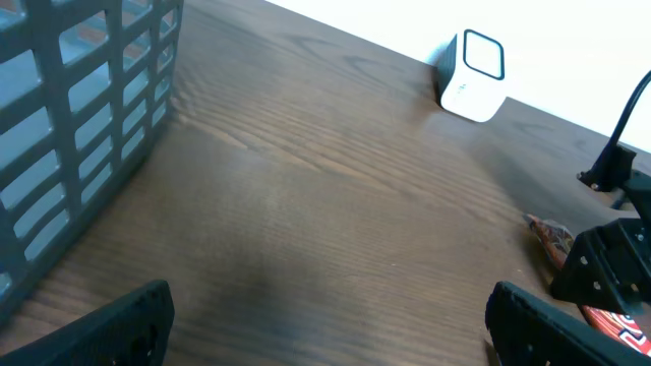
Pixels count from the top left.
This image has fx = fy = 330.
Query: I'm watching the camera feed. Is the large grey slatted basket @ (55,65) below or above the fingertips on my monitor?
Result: In the photo, the large grey slatted basket @ (55,65) is above the fingertips.
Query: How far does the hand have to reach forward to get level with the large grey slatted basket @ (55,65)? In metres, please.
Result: The large grey slatted basket @ (55,65) is 0.048 m ahead.
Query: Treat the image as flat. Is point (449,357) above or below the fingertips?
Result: Point (449,357) appears below the fingertips in the image.
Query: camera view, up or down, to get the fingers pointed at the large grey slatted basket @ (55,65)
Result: Move up in the image.
